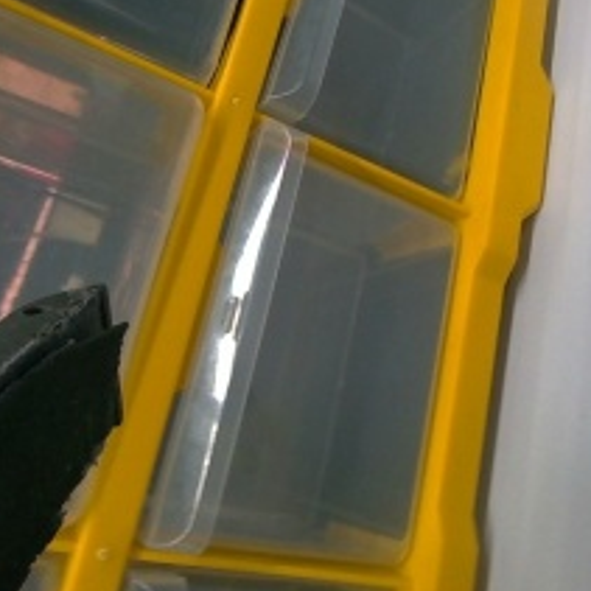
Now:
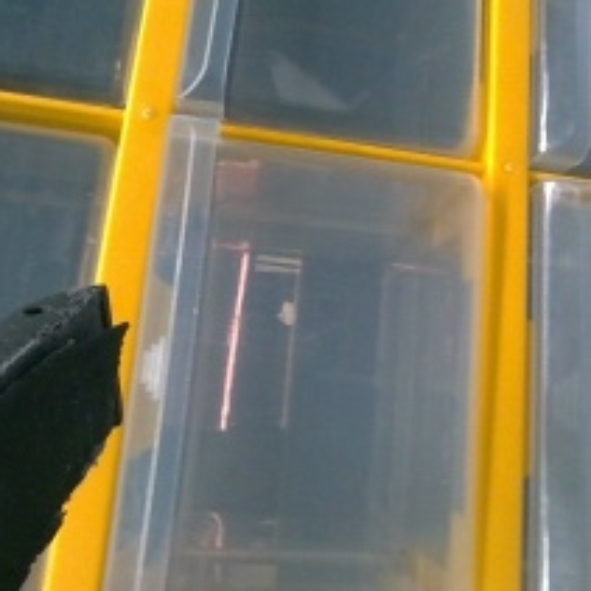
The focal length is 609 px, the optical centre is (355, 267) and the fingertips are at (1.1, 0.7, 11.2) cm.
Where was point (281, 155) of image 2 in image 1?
out of view
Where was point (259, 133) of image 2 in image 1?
out of view
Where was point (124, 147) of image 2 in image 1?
out of view
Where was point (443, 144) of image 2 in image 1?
[182, 66]
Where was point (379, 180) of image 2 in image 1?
[102, 75]
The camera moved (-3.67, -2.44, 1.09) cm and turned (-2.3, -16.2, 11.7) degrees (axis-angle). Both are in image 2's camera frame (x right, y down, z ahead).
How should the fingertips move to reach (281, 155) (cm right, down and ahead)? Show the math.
In image 1: out of view, so can't triangulate
Estimated depth ~ 15.6 cm
Right of the camera = (x - centre x) * depth / focal length = (281 - 355) * 15.6 / 609 = -1.9 cm
Down from the camera = (y - centre y) * depth / focal length = (155 - 267) * 15.6 / 609 = -2.9 cm
Offset = (right, down, depth) - fingertips = (-1.9, -2.9, 15.6) - (1.1, 0.7, 11.2) = (-3.0, -3.6, 4.4) cm
Would closing now pinch that exact spot? no
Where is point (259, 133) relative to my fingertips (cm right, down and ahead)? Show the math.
In image 1: out of view, so can't triangulate
Estimated depth ~ 15.5 cm
Right of the camera = (x - centre x) * depth / focal length = (259 - 355) * 15.5 / 609 = -2.4 cm
Down from the camera = (y - centre y) * depth / focal length = (133 - 267) * 15.5 / 609 = -3.4 cm
Offset = (right, down, depth) - fingertips = (-2.4, -3.4, 15.5) - (1.1, 0.7, 11.2) = (-3.5, -4.1, 4.3) cm
Would closing now pinch that exact spot? no
